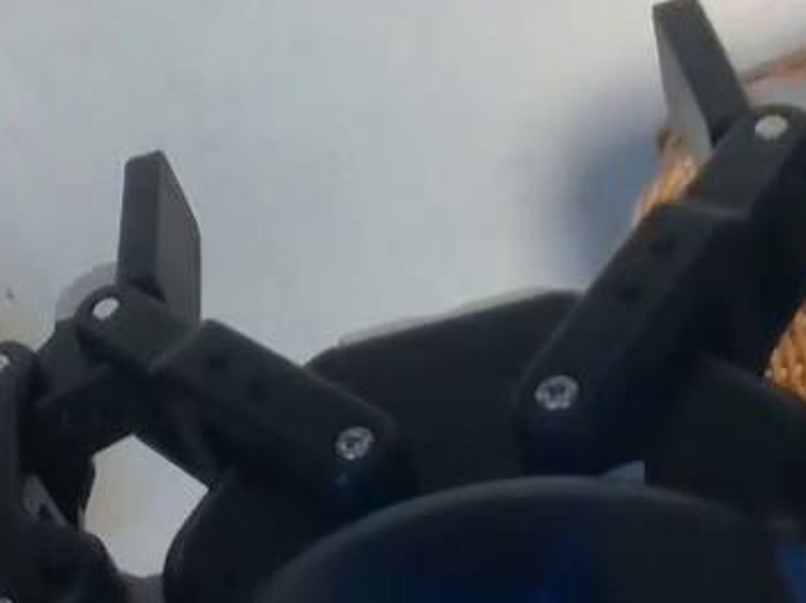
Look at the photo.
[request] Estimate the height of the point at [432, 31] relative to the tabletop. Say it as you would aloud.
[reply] zero centimetres
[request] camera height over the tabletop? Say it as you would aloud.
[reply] thirty-nine centimetres
